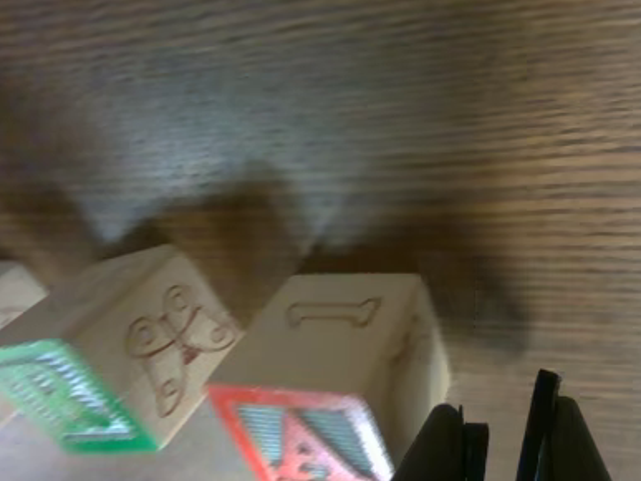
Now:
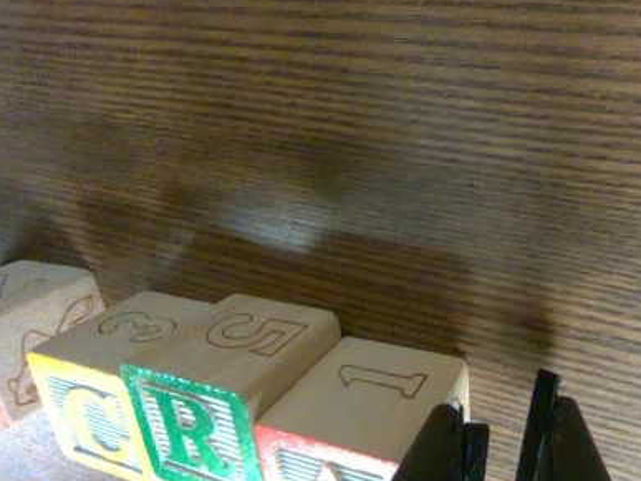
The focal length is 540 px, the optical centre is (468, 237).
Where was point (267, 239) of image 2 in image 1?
[8, 187]
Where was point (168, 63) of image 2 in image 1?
out of view
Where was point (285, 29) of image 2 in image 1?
out of view
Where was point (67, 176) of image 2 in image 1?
out of view
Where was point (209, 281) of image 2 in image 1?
out of view
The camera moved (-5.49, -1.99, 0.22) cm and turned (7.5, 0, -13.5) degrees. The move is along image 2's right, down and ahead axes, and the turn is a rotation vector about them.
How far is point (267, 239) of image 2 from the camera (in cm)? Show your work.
In image 1: (8, 187)
Lens distortion: too large to triangulate
Depth by eye ~ 11.9 cm
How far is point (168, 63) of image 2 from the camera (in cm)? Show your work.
In image 1: out of view, so can't triangulate
Depth by eye ~ 11.1 cm
